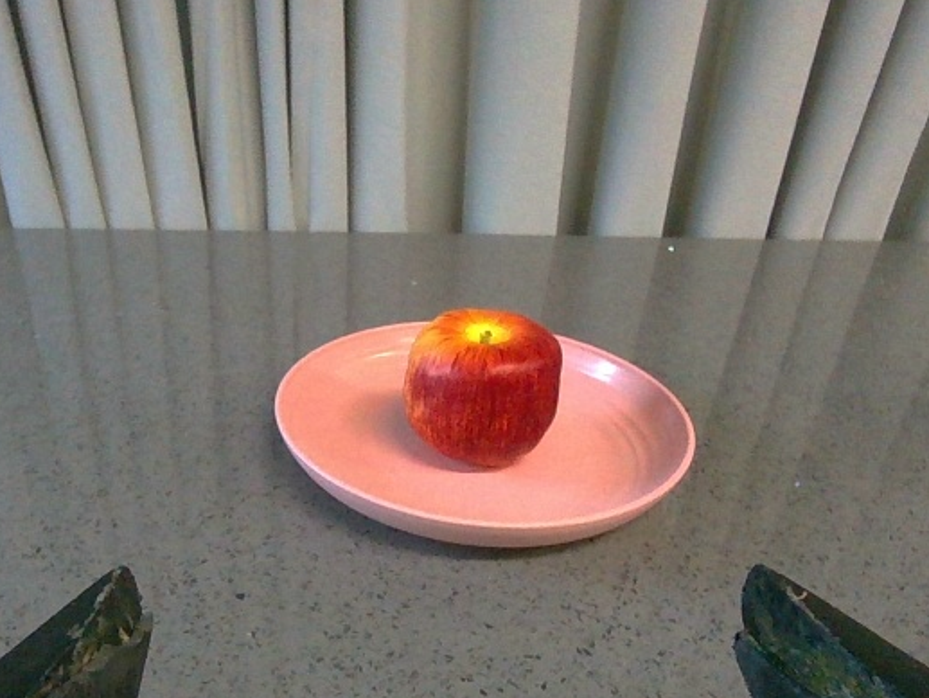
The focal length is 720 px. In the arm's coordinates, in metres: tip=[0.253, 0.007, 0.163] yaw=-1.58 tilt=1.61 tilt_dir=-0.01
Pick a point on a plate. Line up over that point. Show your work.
Plate: pixel (619, 447)
Going straight down, the gripper lands: below the image
Offset right in the image ~ 0.119 m
Offset up in the image ~ 0.225 m
Image right, in the arm's axes = (cos(yaw), sin(yaw)) = (cos(-1.58), sin(-1.58)) = (-0.009, -1.000)
Image up, in the arm's axes = (-sin(yaw), cos(yaw)) = (1.000, -0.009)
Move = offset right * image right + offset up * image up = 0.119 * (-0.009, -1.000) + 0.225 * (1.000, -0.009) = (0.224, -0.121) m
Target = tip + move = (0.253, 0.007) + (0.224, -0.121) = (0.477, -0.114) m
Distance to move = sqrt(0.224**2 + (-0.121)**2) = 0.255 m
Lined up before the move (within 0.02 m)? 0.255 >= 0.02, so no
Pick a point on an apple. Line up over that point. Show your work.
Apple: pixel (482, 375)
Going straight down, the gripper lands: below the image
Offset right in the image ~ 0.042 m
Offset up in the image ~ 0.193 m
Image right, in the arm's axes = (cos(yaw), sin(yaw)) = (cos(-1.58), sin(-1.58)) = (-0.009, -1.000)
Image up, in the arm's axes = (-sin(yaw), cos(yaw)) = (1.000, -0.009)
Move = offset right * image right + offset up * image up = 0.042 * (-0.009, -1.000) + 0.193 * (1.000, -0.009) = (0.193, -0.044) m
Target = tip + move = (0.253, 0.007) + (0.193, -0.044) = (0.446, -0.037) m
Distance to move = sqrt(0.193**2 + (-0.044)**2) = 0.198 m
Lined up before the move (within 0.02 m)? 0.198 >= 0.02, so no
